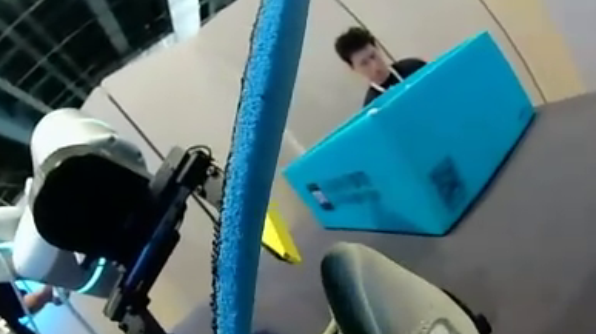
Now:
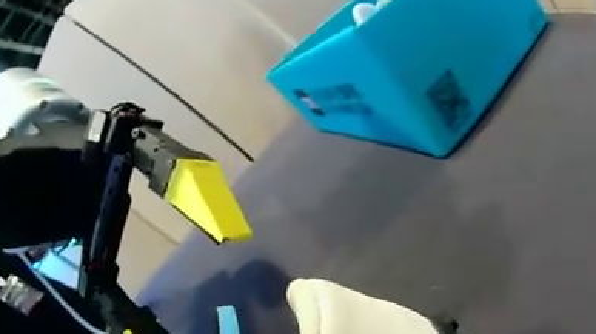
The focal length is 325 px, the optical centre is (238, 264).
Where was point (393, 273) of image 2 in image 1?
hidden
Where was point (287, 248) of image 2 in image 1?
[288, 321]
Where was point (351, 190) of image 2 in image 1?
hidden
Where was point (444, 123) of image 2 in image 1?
[443, 204]
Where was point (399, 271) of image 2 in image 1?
hidden
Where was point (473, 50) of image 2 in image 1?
[469, 139]
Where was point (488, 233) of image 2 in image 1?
[484, 284]
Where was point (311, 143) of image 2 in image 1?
[317, 238]
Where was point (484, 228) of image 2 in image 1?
[480, 281]
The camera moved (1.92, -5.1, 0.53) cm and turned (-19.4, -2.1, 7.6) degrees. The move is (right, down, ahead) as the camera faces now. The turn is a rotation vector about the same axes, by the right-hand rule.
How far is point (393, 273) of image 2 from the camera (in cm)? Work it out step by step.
Match in image 1: hidden, so can't triangulate
Depth ≈ 22.3 cm
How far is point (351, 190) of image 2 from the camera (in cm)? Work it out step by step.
Match in image 1: hidden, so can't triangulate
Depth ≈ 34.0 cm
